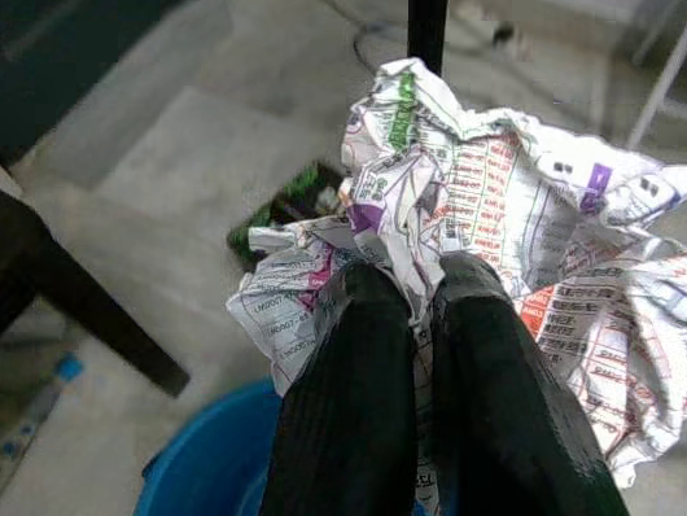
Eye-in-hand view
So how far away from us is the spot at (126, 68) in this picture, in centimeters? ~102.3 centimeters
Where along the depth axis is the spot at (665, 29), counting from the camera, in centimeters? ~92.7 centimeters
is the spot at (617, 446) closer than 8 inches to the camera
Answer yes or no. yes
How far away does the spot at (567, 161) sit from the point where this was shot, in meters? ~0.108 meters
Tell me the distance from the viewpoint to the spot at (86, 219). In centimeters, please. ~88.8 centimeters
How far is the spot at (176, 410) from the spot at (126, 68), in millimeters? ~672 millimeters
